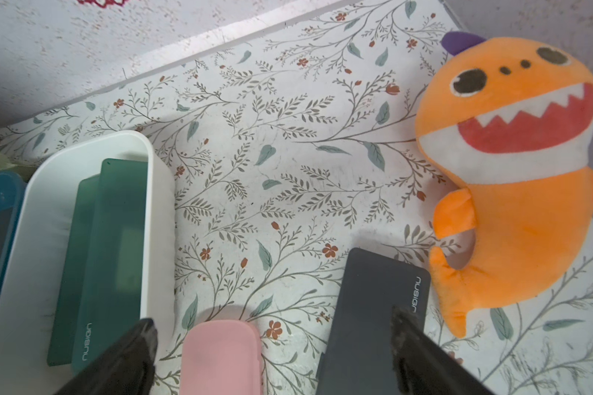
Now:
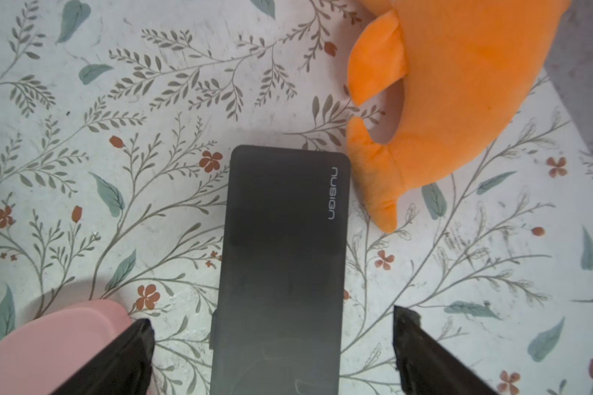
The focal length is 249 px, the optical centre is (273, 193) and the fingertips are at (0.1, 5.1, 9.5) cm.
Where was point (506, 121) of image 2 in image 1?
[555, 277]
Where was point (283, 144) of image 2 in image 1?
[381, 251]
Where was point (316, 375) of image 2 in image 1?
out of view
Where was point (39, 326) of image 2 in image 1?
[213, 326]
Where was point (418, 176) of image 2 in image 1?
[482, 300]
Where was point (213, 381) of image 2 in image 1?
out of view
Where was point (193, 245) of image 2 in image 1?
[309, 303]
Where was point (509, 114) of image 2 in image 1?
[555, 273]
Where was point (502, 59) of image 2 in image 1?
[542, 237]
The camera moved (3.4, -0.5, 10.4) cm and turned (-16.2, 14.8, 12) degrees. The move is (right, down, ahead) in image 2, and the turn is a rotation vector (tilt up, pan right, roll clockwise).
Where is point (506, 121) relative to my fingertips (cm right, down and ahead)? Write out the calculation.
Match in image 1: (555, 277)
Lens distortion: small
Without the rotation = (555, 277) rotated by (16.2, -14.8, -12) degrees = (438, 154)
Disparity in x = 438 - 506 = -68 px
Pixels from centre = 438 - 273 = 165 px
Depth = (focal length · move right - pixels from centre · move ahead) / disparity = (249 · 3.4 - 165 · 10.4) / (-68) = (846.6 - 1716) / (-68) = -869.4 / (-68) = 12.8 cm
Right of the camera ≈ 12.0 cm
Down from the camera ≈ -3.4 cm
From the fingertips = (right, down, depth) - fingertips = (12.0, -3.4, 12.8) - (0.1, 5.1, 9.5) = (11.9, -8.5, 3.3) cm
Between the fingers? no
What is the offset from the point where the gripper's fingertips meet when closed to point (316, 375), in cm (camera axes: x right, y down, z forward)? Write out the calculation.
Match in image 1: out of view, so can't triangulate
Estimated depth ≈ 13.5 cm
Right of the camera ≈ 2.3 cm
Down from the camera ≈ 9.3 cm
From the fingertips = (right, down, depth) - fingertips = (2.3, 9.3, 13.5) - (0.1, 5.1, 9.5) = (2.2, 4.2, 4.0) cm
Between the fingers? no
